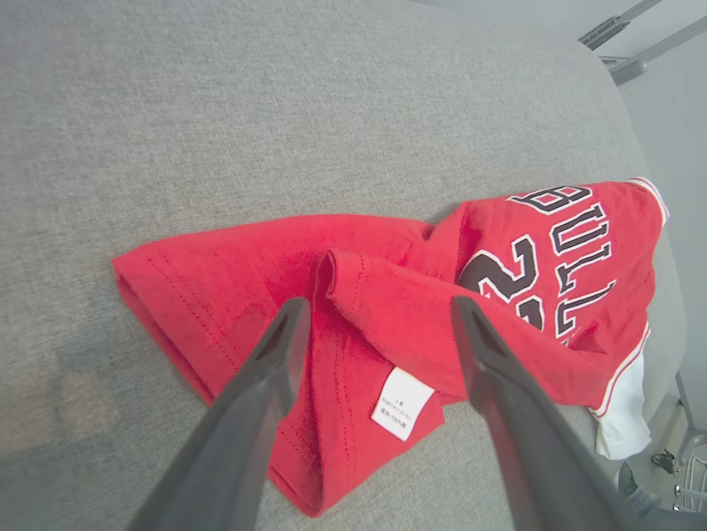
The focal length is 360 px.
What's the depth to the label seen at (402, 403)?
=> about 19.1 cm
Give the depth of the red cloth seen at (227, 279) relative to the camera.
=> about 15.7 cm
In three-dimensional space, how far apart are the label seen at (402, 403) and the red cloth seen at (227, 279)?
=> about 11.0 cm
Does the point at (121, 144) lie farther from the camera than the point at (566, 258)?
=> no
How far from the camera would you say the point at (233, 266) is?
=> about 16.0 cm
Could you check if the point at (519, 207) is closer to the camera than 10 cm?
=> no
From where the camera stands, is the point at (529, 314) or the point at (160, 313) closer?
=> the point at (160, 313)
